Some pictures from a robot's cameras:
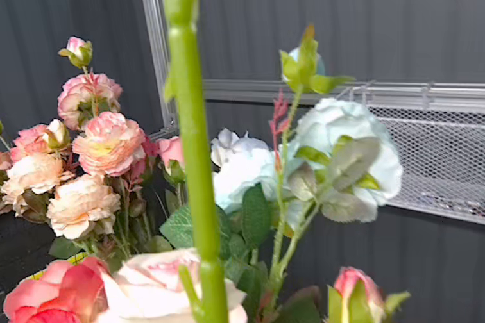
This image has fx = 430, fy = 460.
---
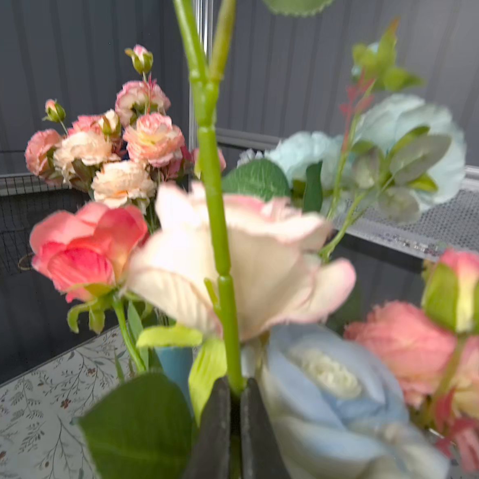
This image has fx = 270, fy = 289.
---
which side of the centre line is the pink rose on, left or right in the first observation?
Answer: left
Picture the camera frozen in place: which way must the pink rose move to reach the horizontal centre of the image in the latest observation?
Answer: right
